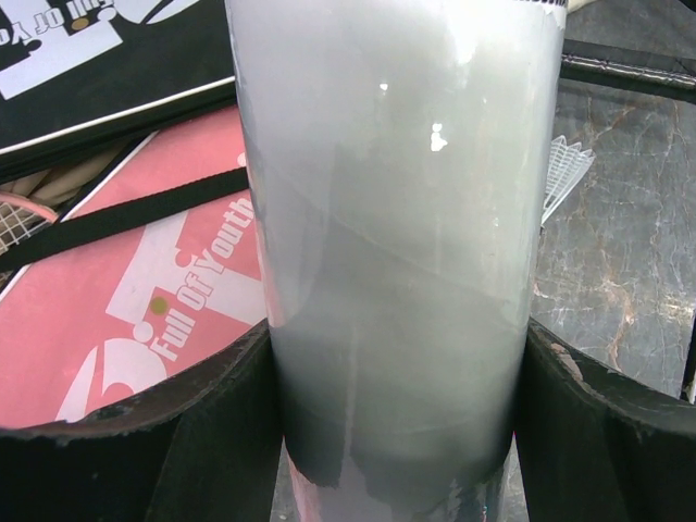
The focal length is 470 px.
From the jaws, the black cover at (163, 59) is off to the left as seen in the photo.
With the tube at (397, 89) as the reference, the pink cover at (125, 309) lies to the left in the picture.
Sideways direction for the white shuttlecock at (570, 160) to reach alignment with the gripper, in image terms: left.
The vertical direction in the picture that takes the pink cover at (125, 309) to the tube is up.
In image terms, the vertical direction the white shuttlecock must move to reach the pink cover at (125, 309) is down.
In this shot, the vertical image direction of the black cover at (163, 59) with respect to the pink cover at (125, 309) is up.
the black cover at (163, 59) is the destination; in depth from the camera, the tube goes farther
